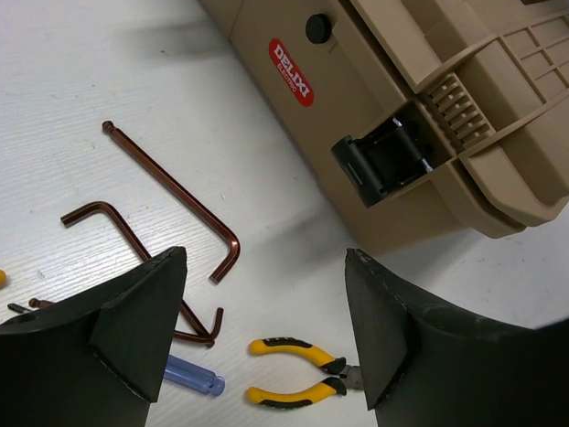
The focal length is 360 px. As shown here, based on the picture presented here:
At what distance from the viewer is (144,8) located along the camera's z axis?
1.303 ft

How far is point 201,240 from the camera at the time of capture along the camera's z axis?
33.3cm

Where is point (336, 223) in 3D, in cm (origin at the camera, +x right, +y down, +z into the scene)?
(5.7, 1.1, 40.2)

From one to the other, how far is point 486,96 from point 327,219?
0.20 metres

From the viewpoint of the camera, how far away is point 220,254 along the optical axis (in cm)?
33.5

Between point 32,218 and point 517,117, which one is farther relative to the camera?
point 32,218

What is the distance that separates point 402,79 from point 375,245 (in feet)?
0.58

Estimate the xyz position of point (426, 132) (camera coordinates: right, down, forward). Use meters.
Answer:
(0.103, -0.059, 0.261)

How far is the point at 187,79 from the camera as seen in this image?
0.39 m

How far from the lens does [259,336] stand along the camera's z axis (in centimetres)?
32.3

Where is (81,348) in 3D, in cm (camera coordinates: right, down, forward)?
(-4.1, 2.8, 7.2)

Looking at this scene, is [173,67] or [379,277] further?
[173,67]

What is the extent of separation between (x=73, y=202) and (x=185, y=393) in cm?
18.3

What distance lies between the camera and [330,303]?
0.36m

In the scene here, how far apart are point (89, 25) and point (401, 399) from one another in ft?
1.41

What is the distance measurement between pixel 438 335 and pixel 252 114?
37.5 cm

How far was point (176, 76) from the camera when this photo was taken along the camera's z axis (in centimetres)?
38.3

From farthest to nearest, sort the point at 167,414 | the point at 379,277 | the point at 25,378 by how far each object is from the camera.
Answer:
1. the point at 167,414
2. the point at 379,277
3. the point at 25,378

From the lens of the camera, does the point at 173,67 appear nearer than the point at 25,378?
No

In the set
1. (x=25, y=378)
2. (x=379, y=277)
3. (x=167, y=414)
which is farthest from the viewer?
(x=167, y=414)

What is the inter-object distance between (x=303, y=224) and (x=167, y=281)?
0.27m

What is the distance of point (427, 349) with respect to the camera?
68 millimetres
